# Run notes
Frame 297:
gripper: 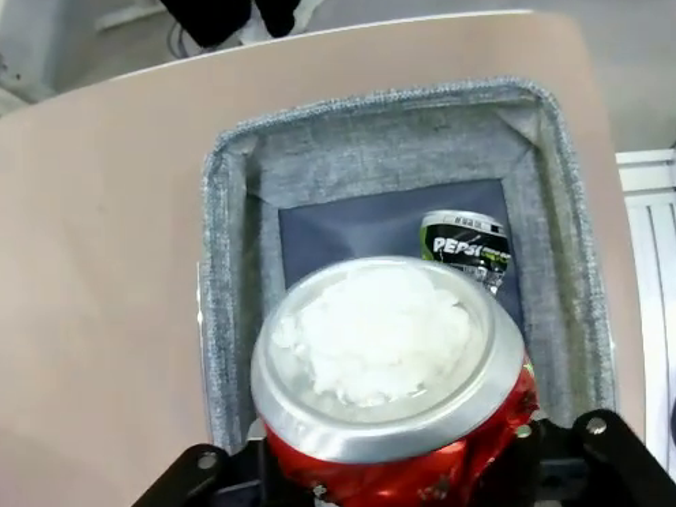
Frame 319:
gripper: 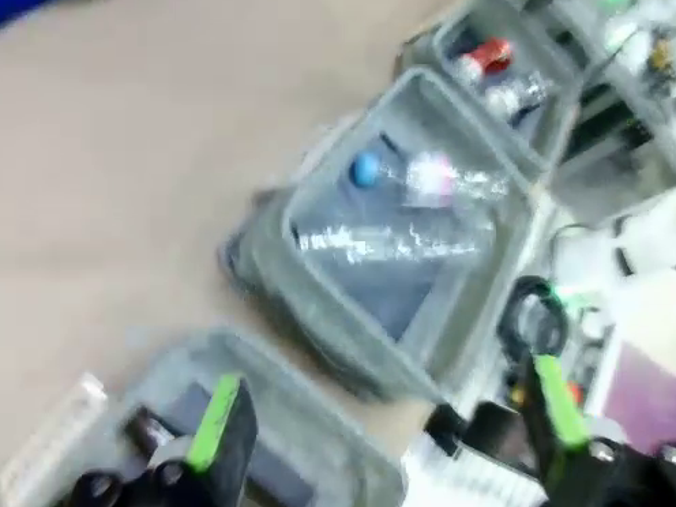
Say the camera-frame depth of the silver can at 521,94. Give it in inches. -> about 26.1 in
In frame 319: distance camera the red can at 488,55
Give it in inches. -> about 25.3 in
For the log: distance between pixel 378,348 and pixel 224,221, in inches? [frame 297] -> about 8.8 in
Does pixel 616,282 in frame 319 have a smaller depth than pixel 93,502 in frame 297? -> no
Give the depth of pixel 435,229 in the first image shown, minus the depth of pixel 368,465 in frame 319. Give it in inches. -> -4.1 in
